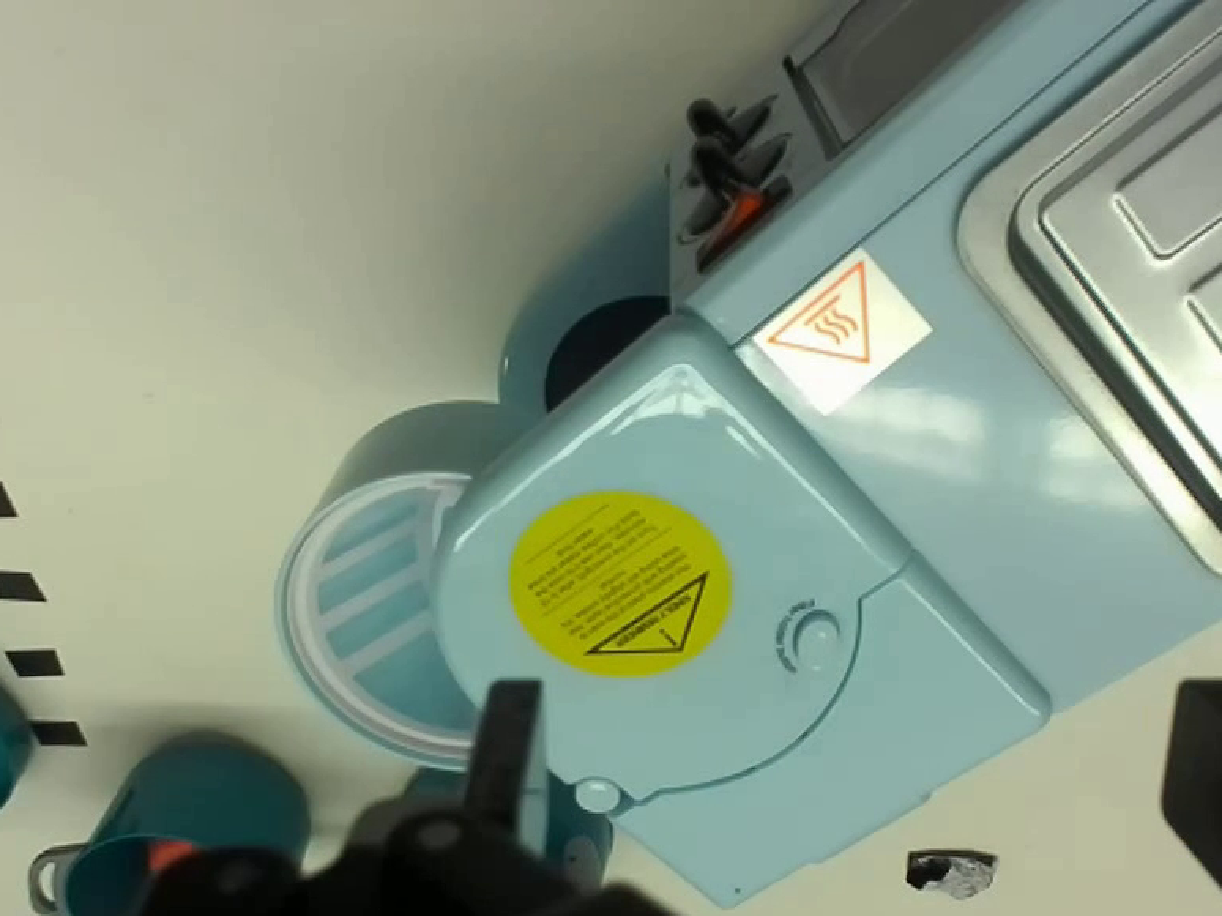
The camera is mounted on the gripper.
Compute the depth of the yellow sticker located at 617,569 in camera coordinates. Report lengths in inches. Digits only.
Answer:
13.2
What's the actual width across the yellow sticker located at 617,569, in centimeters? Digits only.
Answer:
6.5
